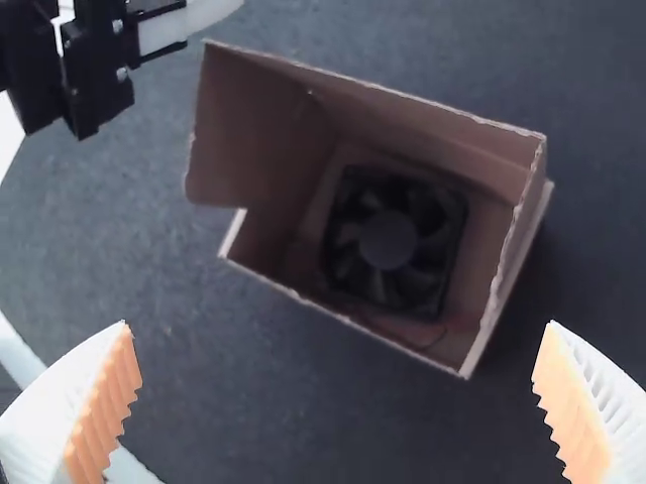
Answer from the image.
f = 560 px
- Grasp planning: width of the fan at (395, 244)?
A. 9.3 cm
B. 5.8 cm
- A. 9.3 cm
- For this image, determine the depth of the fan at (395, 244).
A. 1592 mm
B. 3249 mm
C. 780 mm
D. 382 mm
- D. 382 mm
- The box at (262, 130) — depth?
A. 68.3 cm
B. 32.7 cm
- B. 32.7 cm
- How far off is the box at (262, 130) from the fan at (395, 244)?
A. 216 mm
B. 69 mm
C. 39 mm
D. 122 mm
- D. 122 mm
